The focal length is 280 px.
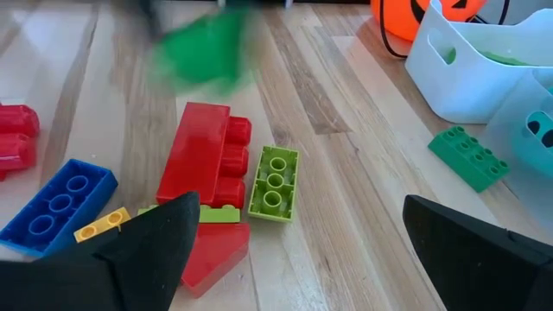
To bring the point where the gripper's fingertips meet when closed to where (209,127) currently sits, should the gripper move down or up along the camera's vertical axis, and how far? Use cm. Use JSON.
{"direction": "up", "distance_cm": 4.2}

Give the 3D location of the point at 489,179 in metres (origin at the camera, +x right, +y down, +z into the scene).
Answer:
(0.192, 0.021, 0.251)

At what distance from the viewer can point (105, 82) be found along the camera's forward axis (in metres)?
0.289

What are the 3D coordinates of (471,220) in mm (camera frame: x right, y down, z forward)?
(57, 19, 81)

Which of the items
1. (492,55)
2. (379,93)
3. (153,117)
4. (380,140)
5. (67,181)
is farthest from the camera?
(492,55)

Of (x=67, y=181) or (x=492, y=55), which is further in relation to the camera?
(x=492, y=55)

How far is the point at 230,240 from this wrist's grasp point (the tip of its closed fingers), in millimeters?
82

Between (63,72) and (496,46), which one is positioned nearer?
(63,72)

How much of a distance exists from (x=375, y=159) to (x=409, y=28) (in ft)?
0.819

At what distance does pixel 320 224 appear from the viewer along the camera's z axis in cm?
22.2

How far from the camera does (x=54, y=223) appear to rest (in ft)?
0.566

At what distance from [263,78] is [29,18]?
294 mm

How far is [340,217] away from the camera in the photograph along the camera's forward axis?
22.8cm

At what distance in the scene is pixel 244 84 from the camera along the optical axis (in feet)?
1.039

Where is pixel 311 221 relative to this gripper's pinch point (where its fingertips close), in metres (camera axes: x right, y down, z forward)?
(0.017, 0.033, 0.113)

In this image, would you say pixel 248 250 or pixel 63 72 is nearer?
pixel 248 250

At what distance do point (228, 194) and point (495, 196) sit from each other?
0.249 m

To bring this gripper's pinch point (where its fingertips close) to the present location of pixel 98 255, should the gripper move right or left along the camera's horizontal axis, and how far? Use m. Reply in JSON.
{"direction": "left", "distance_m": 0.049}

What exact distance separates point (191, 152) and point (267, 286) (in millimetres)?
109

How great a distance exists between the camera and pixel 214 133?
0.226 meters

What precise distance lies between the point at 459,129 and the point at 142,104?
0.319 meters

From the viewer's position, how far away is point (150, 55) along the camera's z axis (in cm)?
32.6

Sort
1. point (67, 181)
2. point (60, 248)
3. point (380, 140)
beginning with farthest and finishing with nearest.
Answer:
point (380, 140)
point (67, 181)
point (60, 248)

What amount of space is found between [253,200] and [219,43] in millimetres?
111

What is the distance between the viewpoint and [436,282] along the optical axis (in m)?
0.089

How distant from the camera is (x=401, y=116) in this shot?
12.51 inches

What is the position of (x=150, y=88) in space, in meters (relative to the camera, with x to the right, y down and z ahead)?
(-0.132, -0.071, 0.292)
